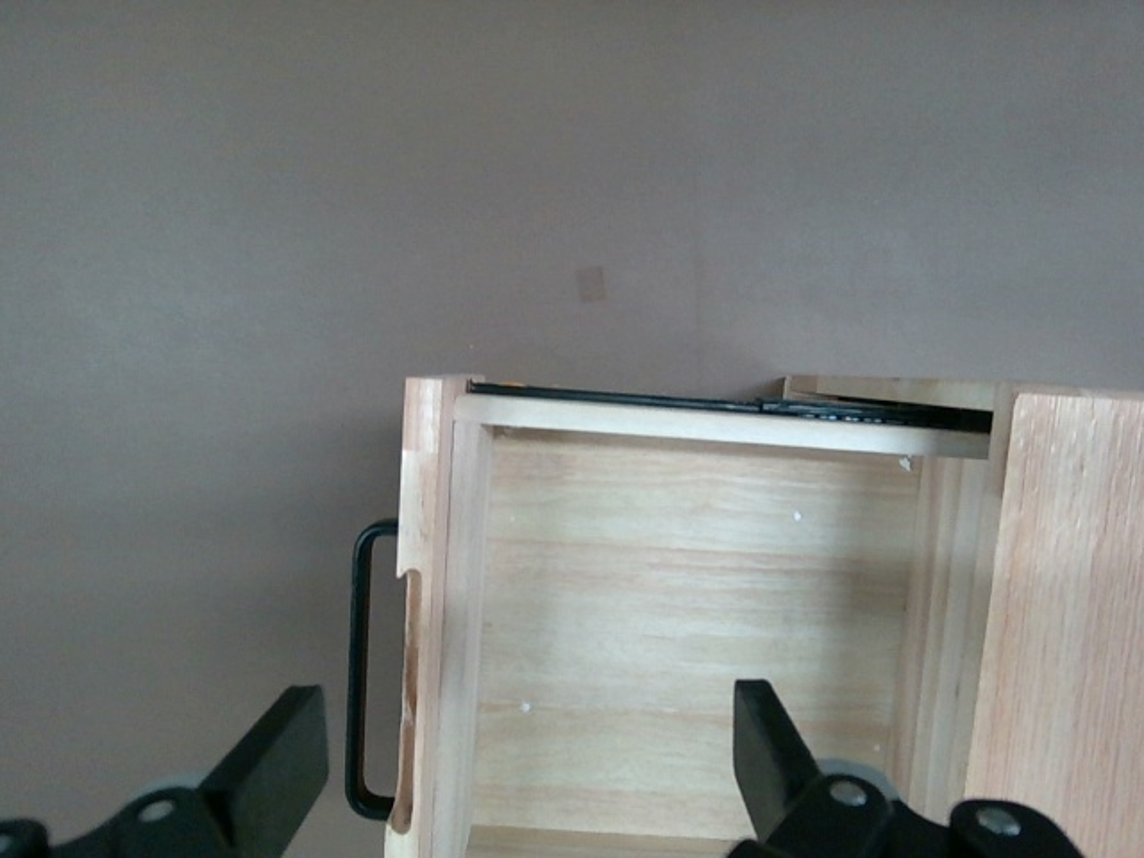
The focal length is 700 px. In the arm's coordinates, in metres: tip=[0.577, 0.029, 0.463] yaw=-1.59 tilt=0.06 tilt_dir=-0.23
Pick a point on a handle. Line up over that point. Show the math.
Handle: at (376, 805)
Where the gripper would land: (550, 481)
Gap right in the picture ≈ -0.098 m
Gap up in the picture ≈ -0.169 m
Picture right, in the arm's axes = (cos(yaw), sin(yaw)) = (cos(-1.59), sin(-1.59)) = (-0.019, -1.000)
Picture up, in the arm's axes = (-sin(yaw), cos(yaw)) = (1.000, -0.019)
Move = gap right × picture right + gap up × picture up = -0.098 × (-0.019, -1.000) + (-0.169) × (1.000, -0.019) = (-0.167, 0.101) m
New position = tip + move = (0.577, 0.029) + (-0.167, 0.101) = (0.410, 0.130) m
Length of the move = √((-0.167)² + 0.101²) = 0.195 m
Already lined up (within 0.02 m)? 0.195 ≥ 0.02, so no
